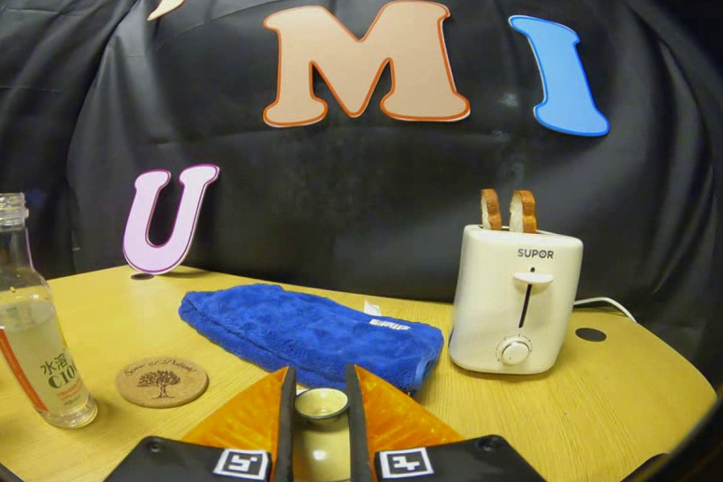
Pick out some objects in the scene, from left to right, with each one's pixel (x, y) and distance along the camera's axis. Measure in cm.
- pink letter U: [139, 253]; 65.0 cm
- round wooden coaster: [154, 382]; 22.7 cm
- blue towel: [271, 328]; 33.1 cm
- orange letter M: [406, 36]; 43.0 cm
- bread slice: [491, 214]; 32.9 cm
- white toaster: [515, 292]; 24.5 cm
- bread slice: [522, 205]; 31.4 cm

